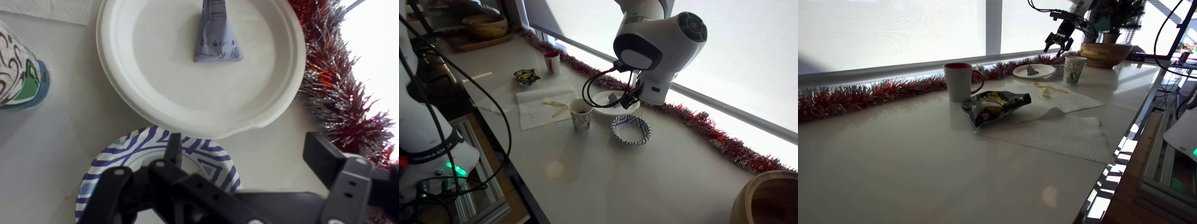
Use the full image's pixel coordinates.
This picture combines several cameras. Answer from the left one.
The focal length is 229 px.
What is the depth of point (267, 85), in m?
0.251
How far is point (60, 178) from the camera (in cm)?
22.3
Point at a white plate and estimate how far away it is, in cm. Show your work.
Location: (168, 84)
Endpoints: (104, 69), (304, 69)
Span in pixels = 304 − 104 = 200 px
Actual span ≈ 20.4 cm
Distance = focal length × actual span ÷ span in pixels = 229 × 20.4 ÷ 200 = 23.4 cm
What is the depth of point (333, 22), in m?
0.272
